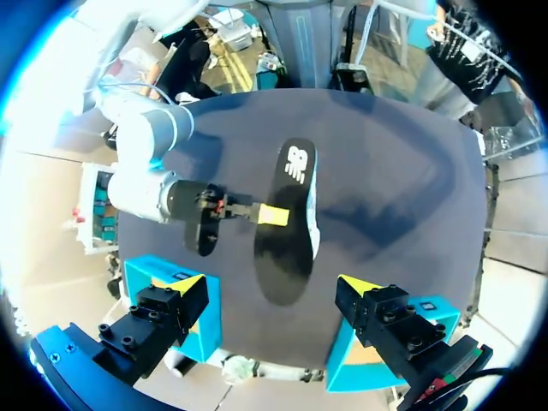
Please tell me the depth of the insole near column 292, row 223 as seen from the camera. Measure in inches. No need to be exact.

Approx. 10 in.

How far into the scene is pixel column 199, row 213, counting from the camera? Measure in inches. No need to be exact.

Approx. 9 in.

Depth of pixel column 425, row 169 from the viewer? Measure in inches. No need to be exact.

Approx. 16 in.

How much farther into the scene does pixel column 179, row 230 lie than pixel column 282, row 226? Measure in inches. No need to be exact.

Approx. 13 in.

